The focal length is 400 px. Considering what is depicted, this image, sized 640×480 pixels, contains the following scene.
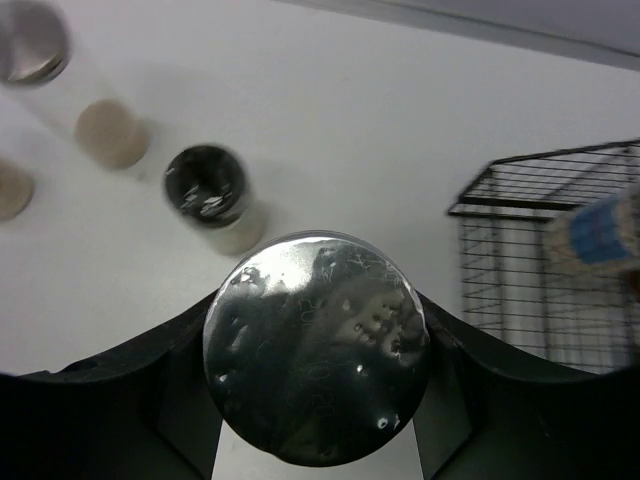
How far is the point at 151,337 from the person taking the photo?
94mm

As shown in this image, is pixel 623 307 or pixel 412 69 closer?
pixel 623 307

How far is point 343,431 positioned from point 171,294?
318 millimetres

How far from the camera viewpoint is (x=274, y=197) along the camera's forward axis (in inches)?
15.91

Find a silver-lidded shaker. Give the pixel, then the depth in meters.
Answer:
(318, 371), 0.095 meters

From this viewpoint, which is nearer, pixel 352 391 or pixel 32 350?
pixel 352 391

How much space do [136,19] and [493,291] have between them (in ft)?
1.647

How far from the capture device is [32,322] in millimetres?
368

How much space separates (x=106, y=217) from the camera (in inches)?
15.59

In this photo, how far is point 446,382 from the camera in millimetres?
90

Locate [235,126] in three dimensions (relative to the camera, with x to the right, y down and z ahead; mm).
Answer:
(-88, -121, 425)

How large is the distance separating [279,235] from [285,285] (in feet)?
0.974

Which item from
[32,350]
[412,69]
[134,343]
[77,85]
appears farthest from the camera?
[412,69]

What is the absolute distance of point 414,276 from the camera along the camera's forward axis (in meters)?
0.385

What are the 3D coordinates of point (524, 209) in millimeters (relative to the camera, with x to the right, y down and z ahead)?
(214, -30, 402)

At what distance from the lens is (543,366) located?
0.073 m

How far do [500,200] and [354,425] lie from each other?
1.063 ft

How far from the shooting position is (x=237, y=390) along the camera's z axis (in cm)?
9.5
